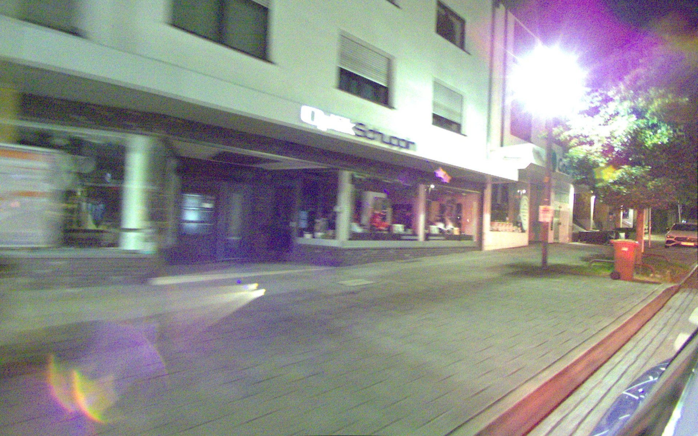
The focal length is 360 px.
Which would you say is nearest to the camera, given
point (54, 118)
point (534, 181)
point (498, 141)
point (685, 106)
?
point (54, 118)

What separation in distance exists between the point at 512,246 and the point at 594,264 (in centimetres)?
497

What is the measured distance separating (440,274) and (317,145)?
4145 mm

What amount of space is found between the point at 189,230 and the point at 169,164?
201 centimetres

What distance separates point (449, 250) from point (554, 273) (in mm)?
4205

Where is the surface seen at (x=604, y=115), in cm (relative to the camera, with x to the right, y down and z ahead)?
(786, -287, 1091)

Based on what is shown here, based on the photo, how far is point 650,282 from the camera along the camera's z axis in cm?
779

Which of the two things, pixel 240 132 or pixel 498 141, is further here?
pixel 498 141

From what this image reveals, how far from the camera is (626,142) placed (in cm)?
877

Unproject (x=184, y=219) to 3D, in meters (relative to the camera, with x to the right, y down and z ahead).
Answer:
(-4.06, 0.13, 9.16)

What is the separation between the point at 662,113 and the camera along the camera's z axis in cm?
850

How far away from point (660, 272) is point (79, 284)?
12.9 metres

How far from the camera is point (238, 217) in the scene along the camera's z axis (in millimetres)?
10299

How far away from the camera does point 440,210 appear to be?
533 inches

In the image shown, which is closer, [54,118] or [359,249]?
[54,118]

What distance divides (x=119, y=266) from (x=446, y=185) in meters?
9.83

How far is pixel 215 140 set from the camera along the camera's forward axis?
285 inches

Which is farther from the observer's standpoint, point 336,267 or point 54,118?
point 336,267

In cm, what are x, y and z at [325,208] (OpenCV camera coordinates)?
(-87, -24, 1691)

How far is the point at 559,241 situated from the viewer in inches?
762

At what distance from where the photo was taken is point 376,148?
29.3ft

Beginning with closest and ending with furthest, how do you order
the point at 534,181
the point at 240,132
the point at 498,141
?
the point at 240,132, the point at 498,141, the point at 534,181

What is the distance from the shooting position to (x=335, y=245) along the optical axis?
9.53 m
